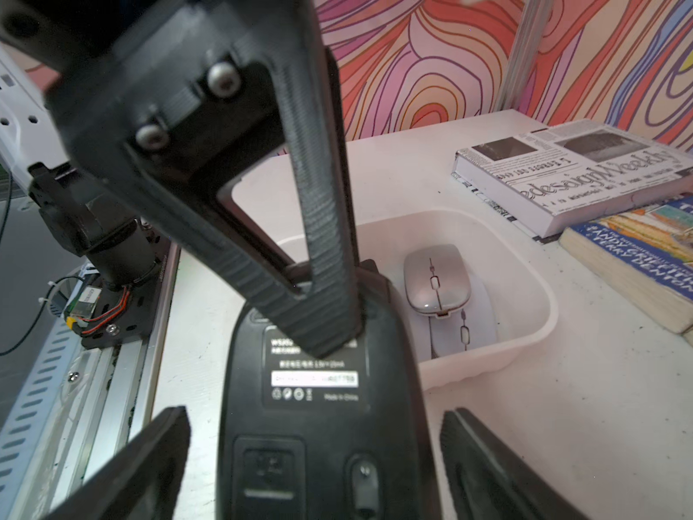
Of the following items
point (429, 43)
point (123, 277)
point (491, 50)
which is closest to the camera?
point (123, 277)

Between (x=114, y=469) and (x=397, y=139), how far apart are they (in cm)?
64.4

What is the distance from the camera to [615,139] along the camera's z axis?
481 mm

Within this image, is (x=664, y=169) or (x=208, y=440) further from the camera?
(x=664, y=169)

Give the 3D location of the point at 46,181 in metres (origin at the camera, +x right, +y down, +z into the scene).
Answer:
(-0.270, -0.066, 0.238)

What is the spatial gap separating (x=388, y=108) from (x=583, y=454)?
63.5cm

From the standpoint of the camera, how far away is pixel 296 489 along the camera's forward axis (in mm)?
79

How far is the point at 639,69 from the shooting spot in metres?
0.51

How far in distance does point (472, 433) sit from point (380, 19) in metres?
0.67

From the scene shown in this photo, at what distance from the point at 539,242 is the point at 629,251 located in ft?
0.26

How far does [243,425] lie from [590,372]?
0.31 m

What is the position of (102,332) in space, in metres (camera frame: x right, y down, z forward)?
(-0.266, 0.074, 0.295)

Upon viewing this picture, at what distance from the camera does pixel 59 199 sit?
247 mm

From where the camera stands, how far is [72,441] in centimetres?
23.1

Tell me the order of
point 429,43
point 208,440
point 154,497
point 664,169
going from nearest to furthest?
point 154,497 → point 208,440 → point 664,169 → point 429,43

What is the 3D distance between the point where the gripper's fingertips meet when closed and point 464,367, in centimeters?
18.5

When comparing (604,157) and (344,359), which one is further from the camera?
(604,157)

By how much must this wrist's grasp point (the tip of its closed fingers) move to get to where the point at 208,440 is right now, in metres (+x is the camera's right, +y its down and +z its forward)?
(-0.107, 0.090, 0.139)

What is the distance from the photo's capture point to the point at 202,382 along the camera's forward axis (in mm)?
267

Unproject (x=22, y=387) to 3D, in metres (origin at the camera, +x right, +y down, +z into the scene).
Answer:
(-0.322, 0.118, 0.261)

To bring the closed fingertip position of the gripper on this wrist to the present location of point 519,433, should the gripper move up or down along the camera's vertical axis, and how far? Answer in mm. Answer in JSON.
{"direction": "down", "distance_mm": 76}

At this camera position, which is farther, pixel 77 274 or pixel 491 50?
pixel 491 50

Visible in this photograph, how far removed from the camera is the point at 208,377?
10.70 inches

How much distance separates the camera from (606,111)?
0.56 m

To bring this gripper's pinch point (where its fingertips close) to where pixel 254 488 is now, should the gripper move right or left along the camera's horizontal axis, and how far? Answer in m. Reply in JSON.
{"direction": "left", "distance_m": 0.017}

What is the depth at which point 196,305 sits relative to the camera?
13.08 inches

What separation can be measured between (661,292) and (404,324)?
347 millimetres
